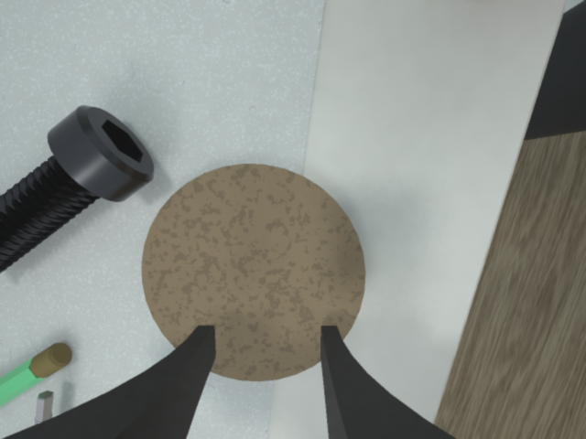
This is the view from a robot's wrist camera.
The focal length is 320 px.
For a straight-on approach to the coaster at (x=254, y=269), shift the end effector 0.3 inches to the left and 0.7 inches up.
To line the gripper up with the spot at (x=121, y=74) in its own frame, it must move 3.6 inches up.
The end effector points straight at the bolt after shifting 2.7 inches to the left and 1.9 inches up.
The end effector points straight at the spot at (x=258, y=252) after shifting 0.2 inches to the left and 0.9 inches up.
